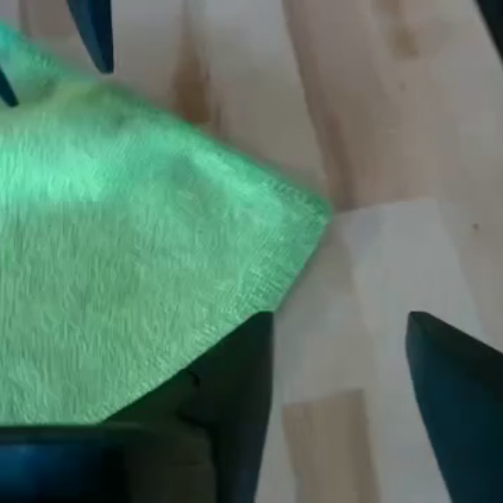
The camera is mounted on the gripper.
Operator: gripper to the green cloth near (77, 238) move?? left right up down fwd back
Give it in cm. Answer in a sentence.
Robot: You'd move 9.9 centimeters to the left, 0.2 centimeters up and 6.9 centimeters forward.
